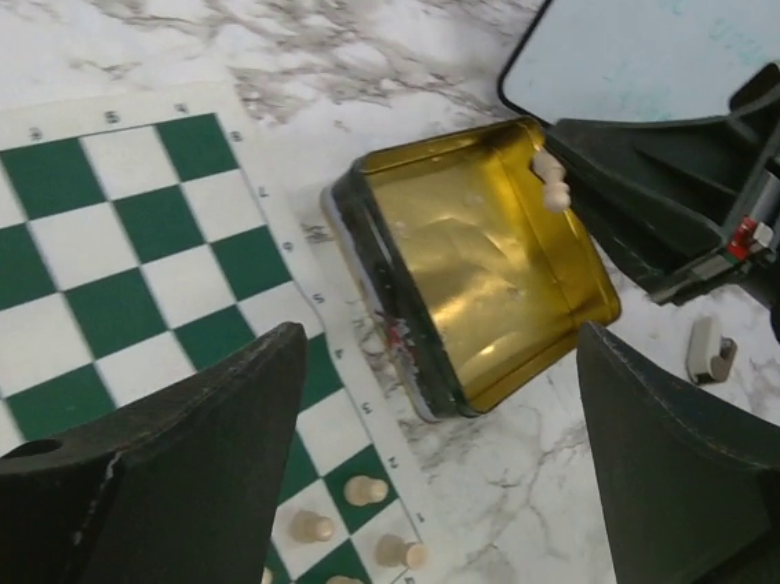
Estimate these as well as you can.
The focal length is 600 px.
Question: In image terms, is the board near <680, 8> left of the end effector?
Answer: no

Question: If we only count the gripper's forward direction, how far is the board near <680, 8> from the fingertips? Report lengths in centimetres. Just the number.
Answer: 38.8

